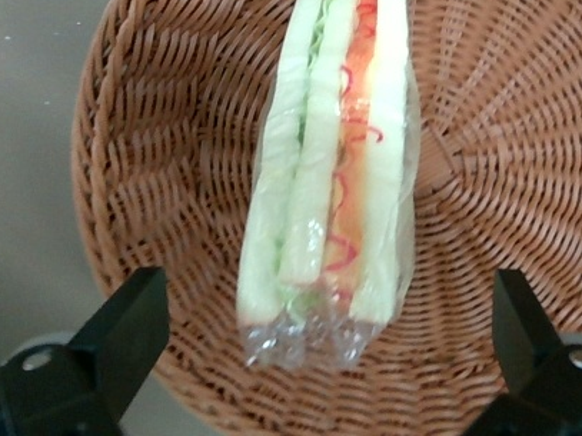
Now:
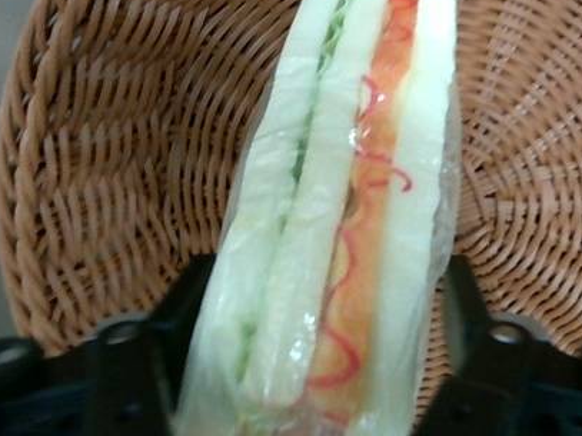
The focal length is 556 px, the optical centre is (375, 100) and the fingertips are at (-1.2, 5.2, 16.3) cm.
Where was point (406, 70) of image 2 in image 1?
[372, 58]
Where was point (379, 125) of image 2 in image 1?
[356, 98]
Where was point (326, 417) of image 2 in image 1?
[338, 294]
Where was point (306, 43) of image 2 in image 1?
[298, 47]
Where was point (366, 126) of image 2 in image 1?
[347, 100]
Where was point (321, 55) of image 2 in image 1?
[309, 54]
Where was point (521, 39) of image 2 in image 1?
[464, 26]
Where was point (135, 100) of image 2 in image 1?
[170, 110]
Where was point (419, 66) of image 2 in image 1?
[381, 54]
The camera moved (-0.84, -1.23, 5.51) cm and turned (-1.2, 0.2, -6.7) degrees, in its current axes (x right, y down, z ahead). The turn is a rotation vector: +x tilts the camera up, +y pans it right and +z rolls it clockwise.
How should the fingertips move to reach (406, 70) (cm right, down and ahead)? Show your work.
In image 1: (372, 58)
Lens distortion: small
Corrected for the turn = (372, 58) rotated by (1.2, -0.2, 6.7) degrees = (376, 46)
Parallax in x = 376 - 406 = -30 px
Pixels from centre = 376 - 375 = 1 px
Depth = (focal length * move right - pixels from centre * move ahead) / parallax = (556 * (-0.84) - 1 * 5.51) / (-30) = (-467.04 - 5.51) / (-30) = -472.55 / (-30) = 15.8 cm
Right of the camera = (x - centre x) * depth / focal length = (406 - 375) * 15.8 / 556 = 0.9 cm
Down from the camera = (y - centre y) * depth / focal length = (70 - 100) * 15.8 / 556 = -0.9 cm
From the fingertips = (right, down, depth) - fingertips = (0.9, -0.9, 15.8) - (-1.2, 5.2, 16.3) = (2.1, -6.1, -0.5) cm
Between the fingers? no
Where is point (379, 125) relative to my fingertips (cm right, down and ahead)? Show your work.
In image 1: (356, 98)
Lens distortion: small
Corrected for the turn = (356, 98) rotated by (1.2, -0.2, 6.7) degrees = (355, 84)
Parallax in y = 84 - 125 = -41 px
Pixels from centre = 84 - 100 = -16 px
Depth = (focal length * move down - pixels from centre * move ahead) / parallax = (556 * (-1.23) - (-16) * 5.51) / (-41) = (-683.88 - (-88.16)) / (-41) = -595.72 / (-41) = 14.5 cm
Right of the camera = (x - centre x) * depth / focal length = (379 - 375) * 14.5 / 556 = 0.1 cm
Down from the camera = (y - centre y) * depth / focal length = (125 - 100) * 14.5 / 556 = 0.7 cm
From the fingertips = (right, down, depth) - fingertips = (0.1, 0.7, 14.5) - (-1.2, 5.2, 16.3) = (1.3, -4.5, -1.8) cm
Between the fingers? no
